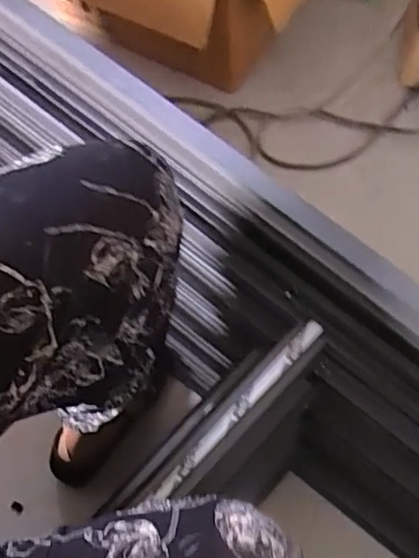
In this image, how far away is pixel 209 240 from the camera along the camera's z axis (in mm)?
684

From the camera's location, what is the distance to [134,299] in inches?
20.21

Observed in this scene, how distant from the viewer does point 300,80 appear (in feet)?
3.812

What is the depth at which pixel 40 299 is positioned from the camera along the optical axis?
1.466 ft

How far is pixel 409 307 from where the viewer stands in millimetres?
539

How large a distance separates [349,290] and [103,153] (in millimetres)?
250

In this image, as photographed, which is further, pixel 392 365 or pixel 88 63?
pixel 88 63

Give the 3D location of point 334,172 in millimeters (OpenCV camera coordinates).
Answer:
(229, -175, 1130)

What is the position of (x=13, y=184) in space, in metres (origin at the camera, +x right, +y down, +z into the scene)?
(-0.144, -0.061, 0.471)

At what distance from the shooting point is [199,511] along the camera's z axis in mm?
345

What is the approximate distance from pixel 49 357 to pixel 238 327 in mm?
319

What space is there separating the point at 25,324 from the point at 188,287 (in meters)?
0.320

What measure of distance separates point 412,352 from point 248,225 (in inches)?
8.42

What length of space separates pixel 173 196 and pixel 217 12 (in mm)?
721

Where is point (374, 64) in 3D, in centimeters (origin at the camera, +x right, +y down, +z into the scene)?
(28.8, -34.5, 112.8)

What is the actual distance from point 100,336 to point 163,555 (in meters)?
0.257

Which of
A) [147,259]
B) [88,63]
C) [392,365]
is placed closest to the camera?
[147,259]

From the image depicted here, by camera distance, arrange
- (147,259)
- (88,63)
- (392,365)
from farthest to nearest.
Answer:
(88,63) → (392,365) → (147,259)

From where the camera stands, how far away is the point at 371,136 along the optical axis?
3.732 ft

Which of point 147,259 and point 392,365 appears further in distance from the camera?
point 392,365

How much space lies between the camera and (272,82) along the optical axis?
3.875ft

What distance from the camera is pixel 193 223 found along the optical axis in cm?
68.4
